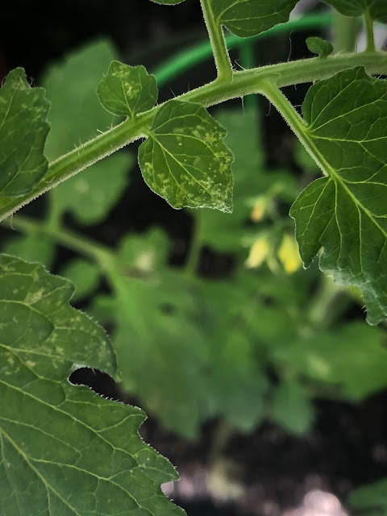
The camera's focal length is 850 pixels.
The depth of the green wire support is 305 mm.
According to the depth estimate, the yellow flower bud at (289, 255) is 282 mm from the camera.
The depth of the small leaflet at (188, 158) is 187 mm.
